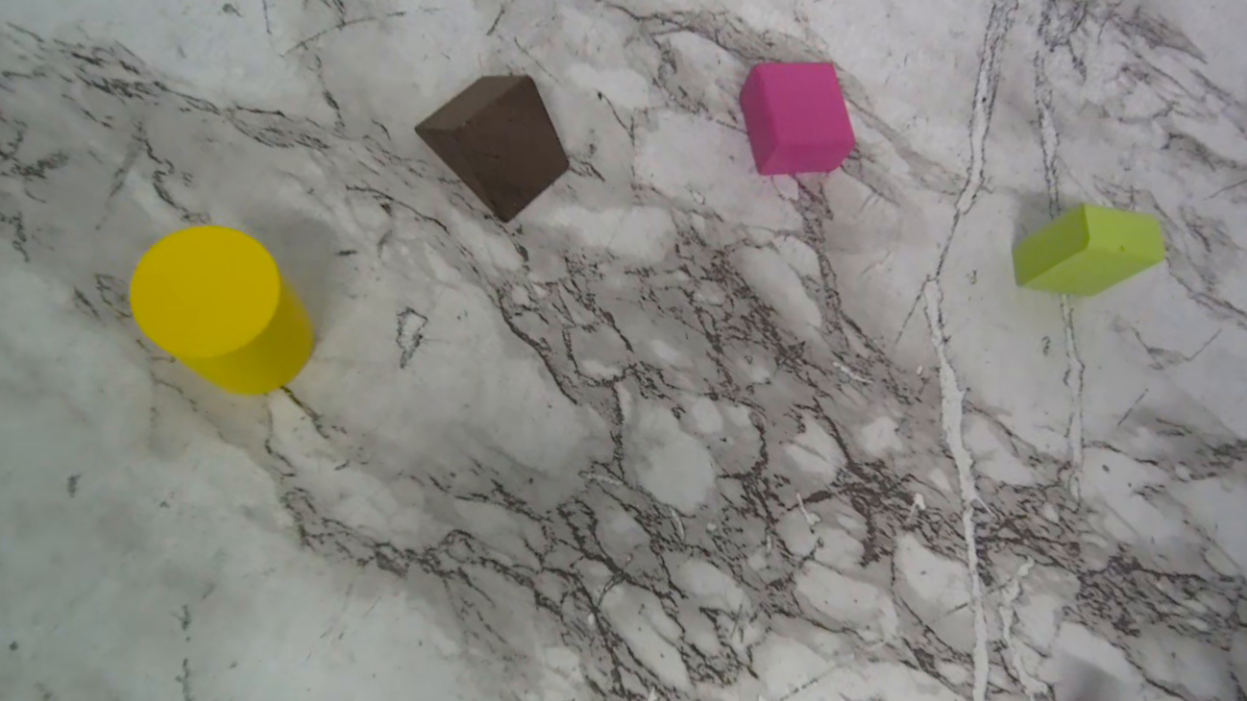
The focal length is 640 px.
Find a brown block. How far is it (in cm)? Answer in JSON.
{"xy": [494, 142], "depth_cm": 18.4}
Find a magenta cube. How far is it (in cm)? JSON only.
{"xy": [794, 117], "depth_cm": 21.0}
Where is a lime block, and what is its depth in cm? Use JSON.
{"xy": [1086, 250], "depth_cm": 20.7}
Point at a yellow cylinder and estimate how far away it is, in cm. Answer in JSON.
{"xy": [218, 309], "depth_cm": 14.2}
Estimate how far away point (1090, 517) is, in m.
0.21
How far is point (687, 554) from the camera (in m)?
0.18
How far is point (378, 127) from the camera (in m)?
0.19
